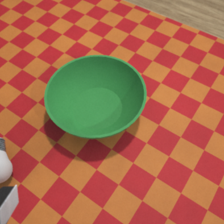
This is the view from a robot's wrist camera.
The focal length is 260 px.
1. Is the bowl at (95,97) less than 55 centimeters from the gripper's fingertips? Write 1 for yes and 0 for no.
1
